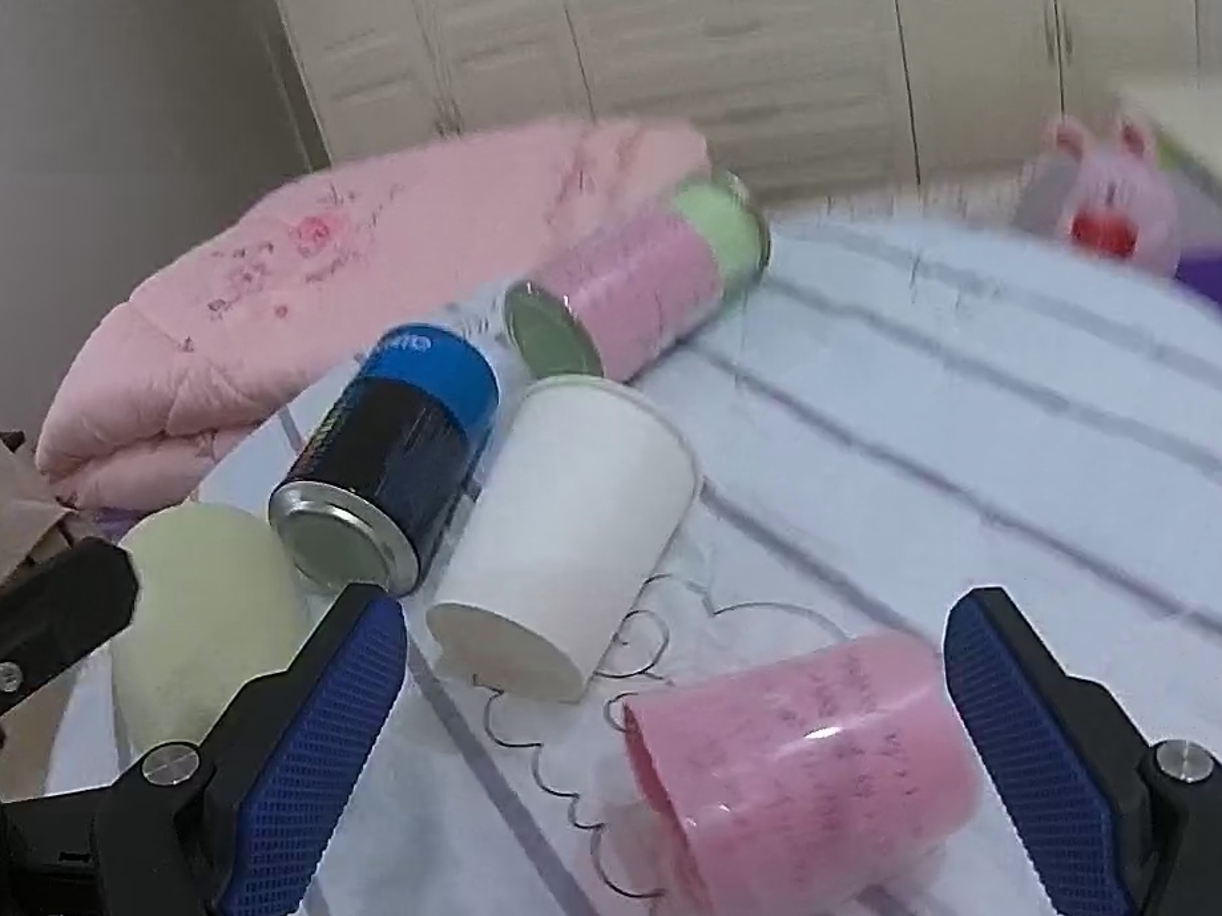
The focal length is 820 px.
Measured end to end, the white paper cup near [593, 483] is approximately 10.5cm.
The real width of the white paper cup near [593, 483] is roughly 5.8cm.
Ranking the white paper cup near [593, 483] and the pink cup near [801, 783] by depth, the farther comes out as the white paper cup.
